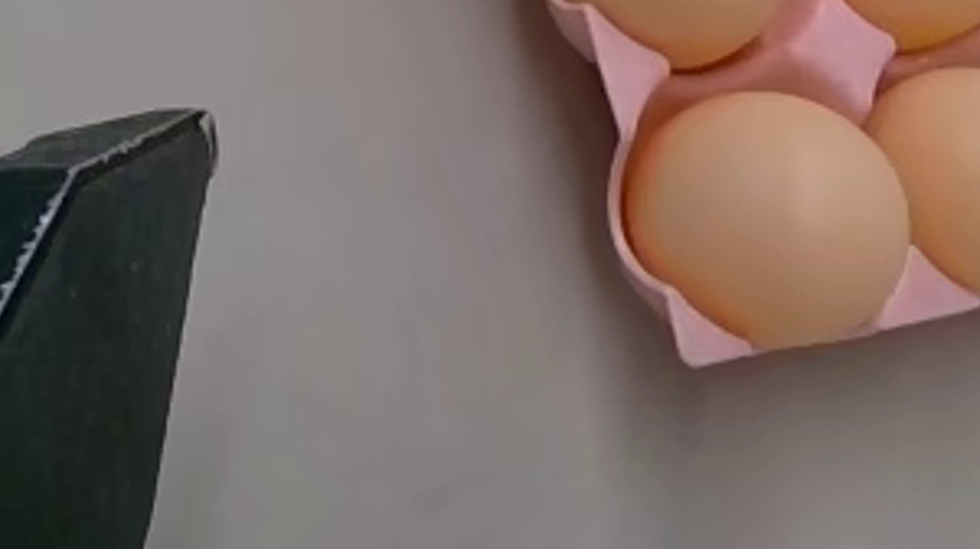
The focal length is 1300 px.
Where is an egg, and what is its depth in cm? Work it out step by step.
Position in the image: (766, 204)
Edge pixels: (661, 128), (884, 300)
Size in the image = √((884 - 661)² + (300 - 128)²) = 282 px
Physical size ≈ 4.2 cm
Depth = focal length × physical size / size in the image = 1300 × 4.2 / 282 = 19.4 cm
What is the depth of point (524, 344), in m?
0.197
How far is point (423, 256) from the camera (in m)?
0.198
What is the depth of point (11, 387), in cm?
6.4
